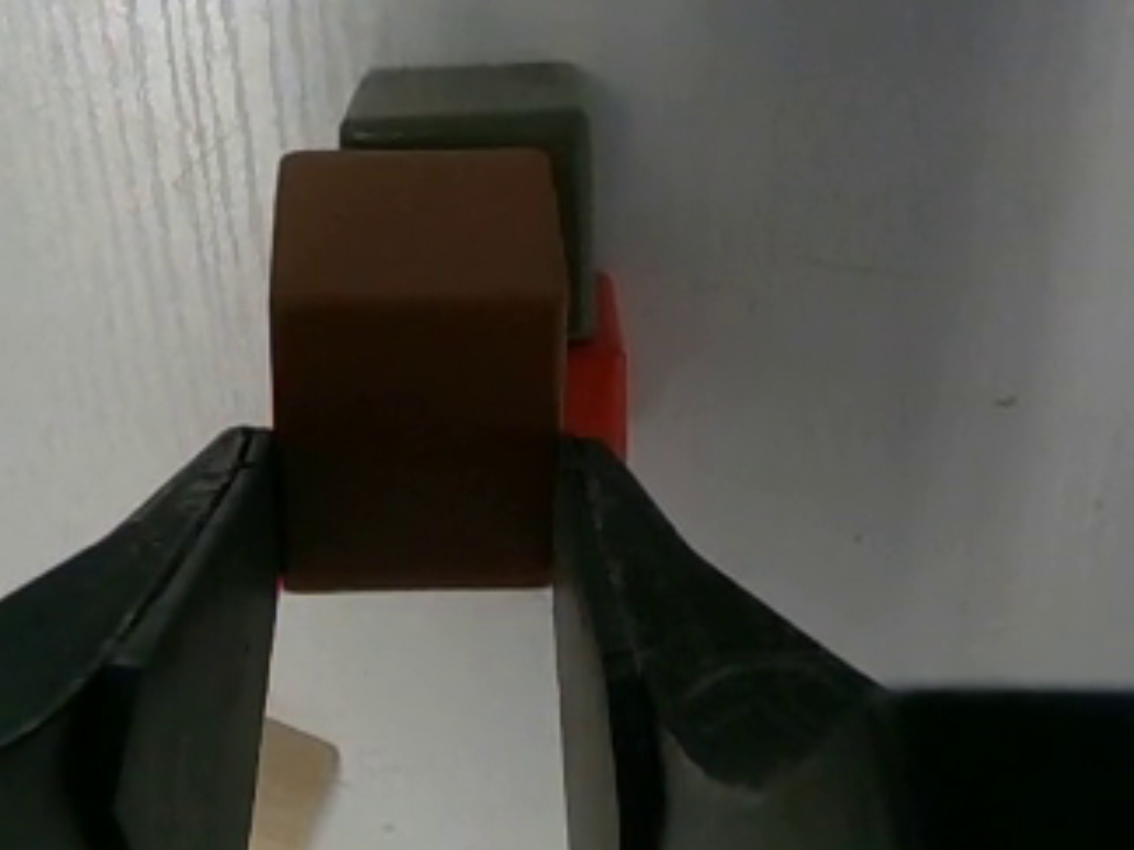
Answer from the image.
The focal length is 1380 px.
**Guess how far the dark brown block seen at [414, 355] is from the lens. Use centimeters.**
Maybe 13.9 cm.

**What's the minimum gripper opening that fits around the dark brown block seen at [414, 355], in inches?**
I'd put it at 1.1 in.

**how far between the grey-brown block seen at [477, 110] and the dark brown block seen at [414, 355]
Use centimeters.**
Best guess: 3.5 cm.

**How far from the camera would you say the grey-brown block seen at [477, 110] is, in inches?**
It's 6.3 in away.

